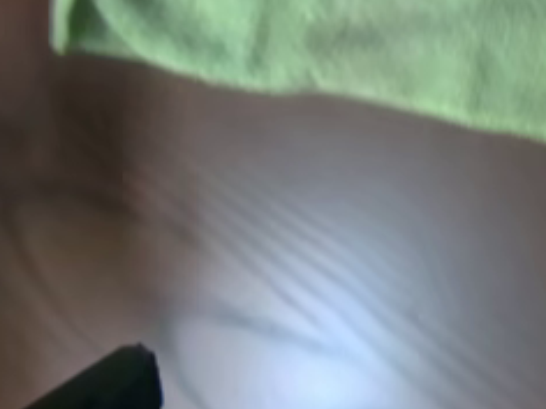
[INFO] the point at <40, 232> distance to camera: 414 mm.
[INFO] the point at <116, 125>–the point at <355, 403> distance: 177 mm.
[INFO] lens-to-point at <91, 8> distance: 372 mm.
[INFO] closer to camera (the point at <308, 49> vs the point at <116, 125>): The point at <308, 49>.
